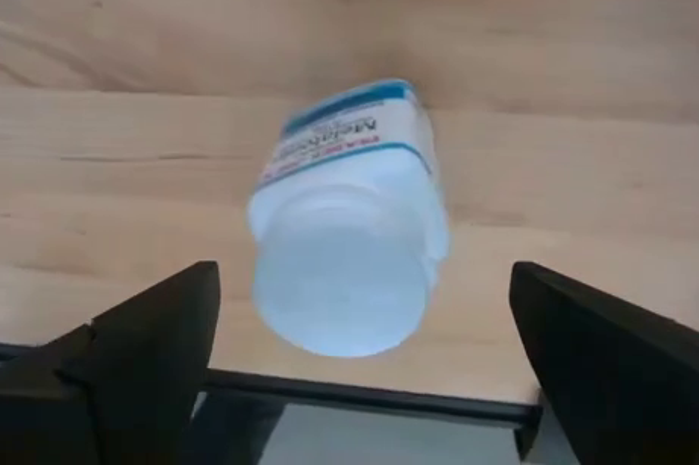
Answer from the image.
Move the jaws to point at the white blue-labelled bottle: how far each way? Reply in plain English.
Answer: Along its own axes, the gripper should go toward the white blue-labelled bottle by 0.5 cm to the left and 1.7 cm up.
